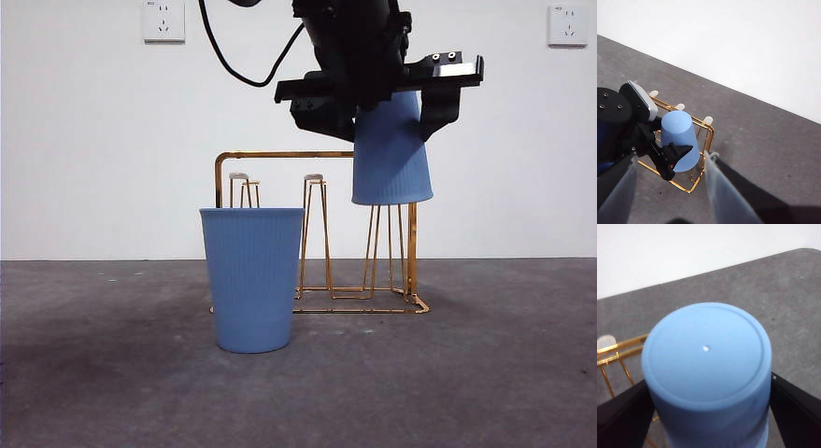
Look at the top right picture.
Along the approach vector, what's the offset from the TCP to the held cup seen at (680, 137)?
Roughly 0.184m
